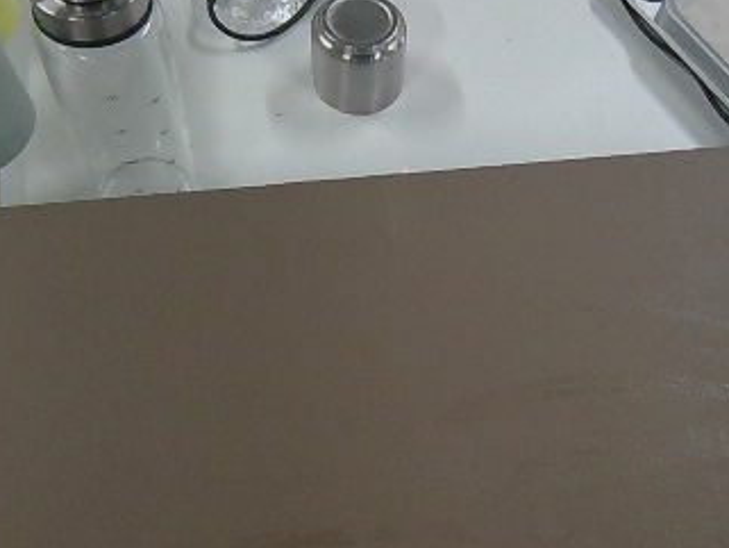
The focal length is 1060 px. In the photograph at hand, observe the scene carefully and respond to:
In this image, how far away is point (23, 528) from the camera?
16.66 inches

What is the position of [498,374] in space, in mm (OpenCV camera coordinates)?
(59, 44, 459)

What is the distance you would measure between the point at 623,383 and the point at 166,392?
0.20 metres

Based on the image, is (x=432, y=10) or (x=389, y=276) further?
(x=432, y=10)

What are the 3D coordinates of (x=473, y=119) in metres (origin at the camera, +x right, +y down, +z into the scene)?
(0.069, -0.097, 0.662)

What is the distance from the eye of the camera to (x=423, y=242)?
492mm

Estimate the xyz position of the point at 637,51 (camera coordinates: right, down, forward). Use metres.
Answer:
(0.183, -0.150, 0.696)

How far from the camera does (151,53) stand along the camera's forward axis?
0.51 m

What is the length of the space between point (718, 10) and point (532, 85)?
0.13 m

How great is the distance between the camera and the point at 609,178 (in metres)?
0.51

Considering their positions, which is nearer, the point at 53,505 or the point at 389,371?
the point at 53,505

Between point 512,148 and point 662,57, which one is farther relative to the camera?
point 662,57

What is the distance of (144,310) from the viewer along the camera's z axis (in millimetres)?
471

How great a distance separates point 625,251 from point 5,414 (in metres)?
0.28

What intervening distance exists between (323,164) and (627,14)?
24.5 centimetres

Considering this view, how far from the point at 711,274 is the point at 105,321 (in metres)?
0.28

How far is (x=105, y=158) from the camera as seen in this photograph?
0.55 metres

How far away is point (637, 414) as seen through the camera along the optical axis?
449mm

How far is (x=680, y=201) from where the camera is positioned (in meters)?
0.51

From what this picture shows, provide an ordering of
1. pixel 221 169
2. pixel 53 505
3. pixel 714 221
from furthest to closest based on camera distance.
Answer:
pixel 221 169
pixel 714 221
pixel 53 505

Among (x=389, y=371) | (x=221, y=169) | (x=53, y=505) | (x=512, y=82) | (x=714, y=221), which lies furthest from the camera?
(x=512, y=82)

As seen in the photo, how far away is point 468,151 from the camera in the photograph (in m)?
0.65

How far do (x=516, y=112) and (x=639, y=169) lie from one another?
16.3 centimetres
